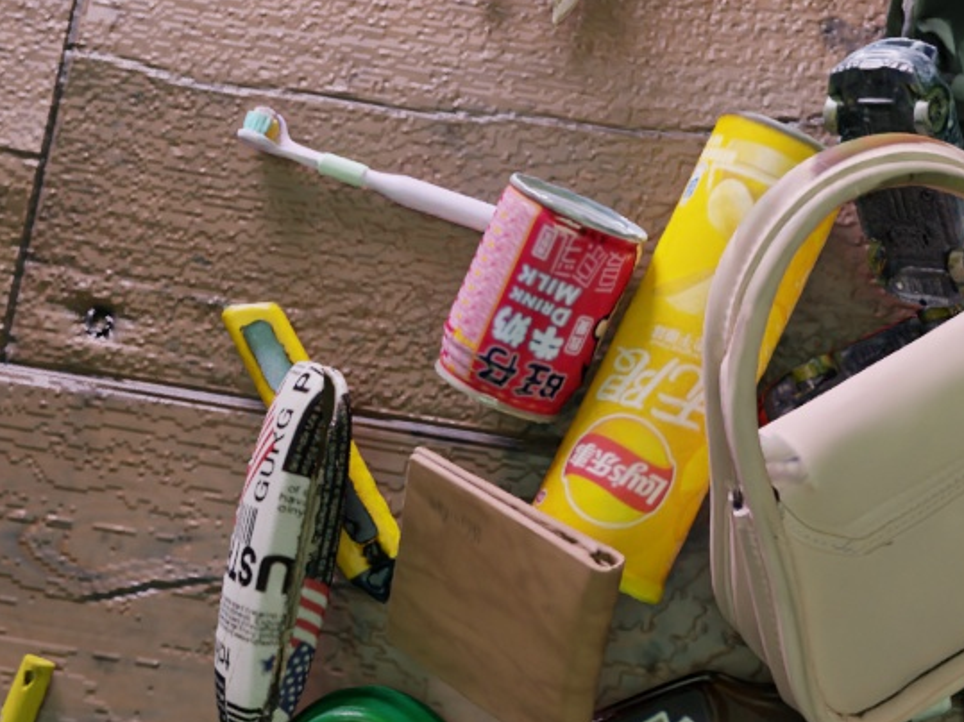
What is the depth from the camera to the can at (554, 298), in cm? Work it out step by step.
Opposite edges: (584, 196), (487, 405)
True size across the view ≈ 10.2 cm
Apparent size = √((584 − 487)² + (405 − 196)²) = 230 px
Focal length ≈ 1640 px
Depth = focal length × true size / apparent size = 1640 × 10.2 / 230 = 72.7 cm
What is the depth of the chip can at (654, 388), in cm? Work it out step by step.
Opposite edges: (794, 127), (600, 541)
True size across the view ≈ 20.3 cm
Apparent size = √((794 − 600)² + (541 − 127)²) = 457 px
Depth = focal length × true size / apparent size = 1640 × 20.3 / 457 = 72.8 cm
